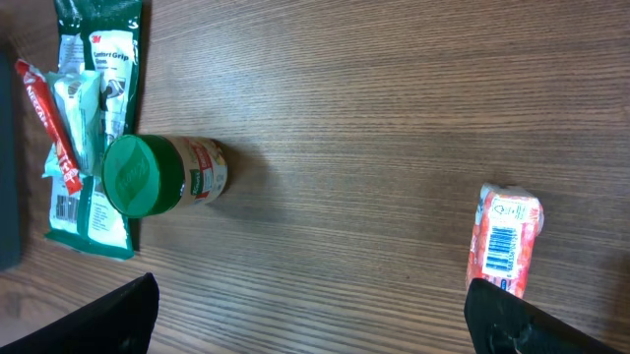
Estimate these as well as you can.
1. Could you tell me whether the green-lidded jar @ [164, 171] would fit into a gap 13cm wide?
Yes
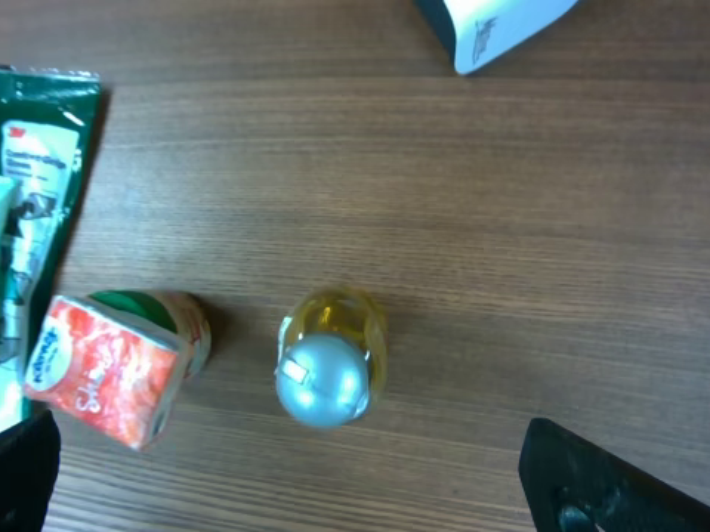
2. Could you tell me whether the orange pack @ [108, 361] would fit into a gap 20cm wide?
Yes
